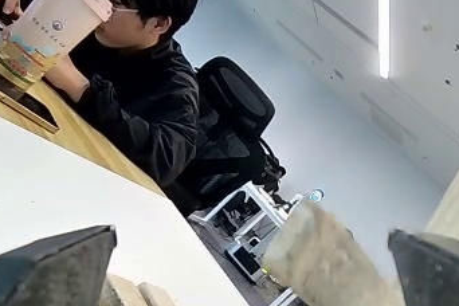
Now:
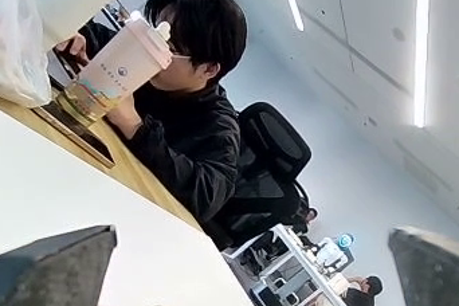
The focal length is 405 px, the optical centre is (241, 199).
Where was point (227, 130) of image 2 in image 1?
[184, 88]
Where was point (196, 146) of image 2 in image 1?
[152, 107]
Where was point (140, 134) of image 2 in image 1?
[87, 96]
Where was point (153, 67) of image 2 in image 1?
[92, 20]
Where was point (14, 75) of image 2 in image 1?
out of view
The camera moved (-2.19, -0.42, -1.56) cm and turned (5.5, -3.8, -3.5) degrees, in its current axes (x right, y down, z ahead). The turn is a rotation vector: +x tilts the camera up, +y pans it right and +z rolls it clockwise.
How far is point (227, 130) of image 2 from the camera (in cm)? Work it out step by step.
Match in image 1: (184, 88)
Lens distortion: small
Corrected for the turn = (184, 88) rotated by (-5.5, 3.8, 3.5) degrees = (218, 127)
Parallax in x = 218 - 227 = -9 px, too small to triangulate
Depth ≈ 96.4 cm
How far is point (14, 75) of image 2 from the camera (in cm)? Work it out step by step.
Match in image 1: out of view, so can't triangulate
Depth ≈ 44.8 cm
